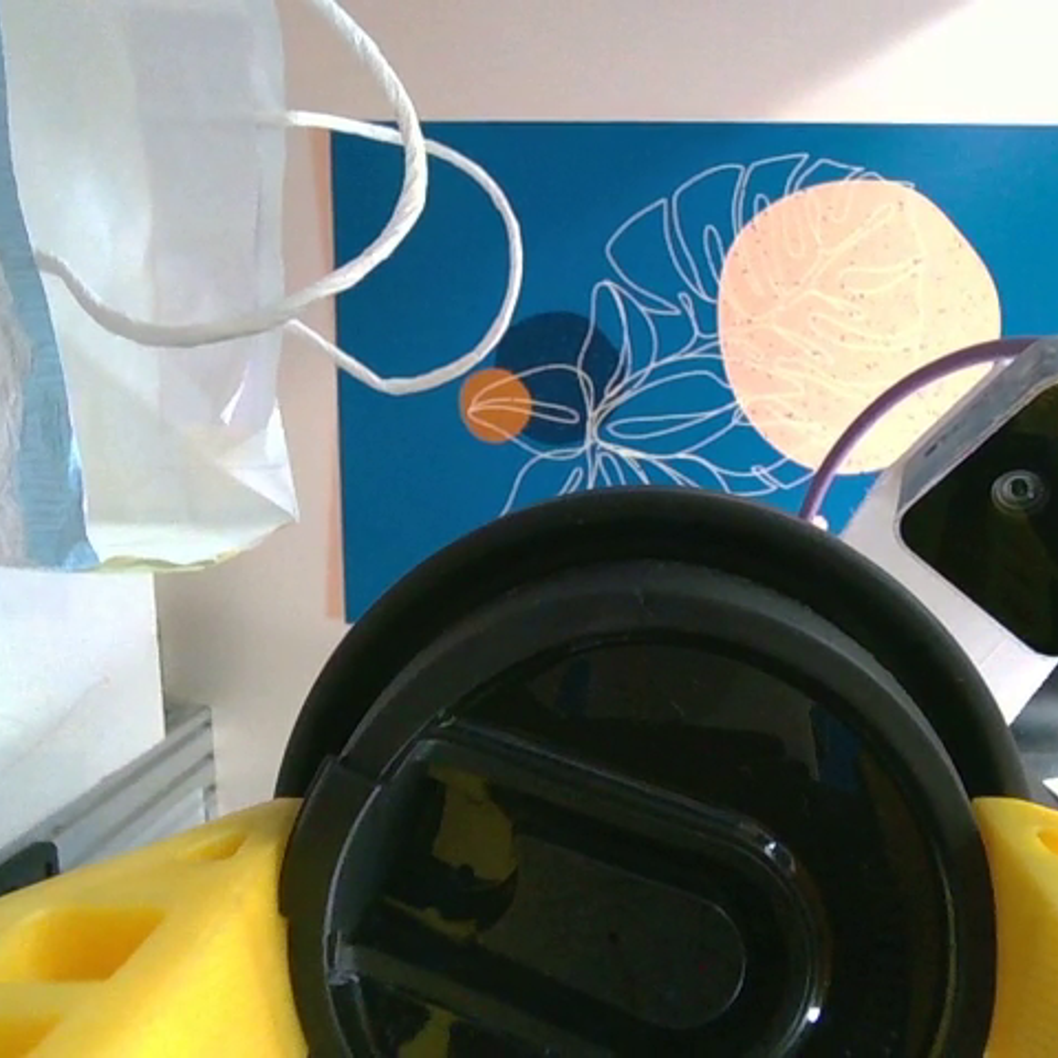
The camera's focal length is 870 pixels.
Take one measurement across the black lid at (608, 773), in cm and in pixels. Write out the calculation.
True size ~ 8.1 cm
Edge pixels: (283, 773), (1019, 773)
Size in the image = 1019 - 283 = 736 px
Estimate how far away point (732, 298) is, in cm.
71.7
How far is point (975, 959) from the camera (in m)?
0.082
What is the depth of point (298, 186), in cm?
70.6
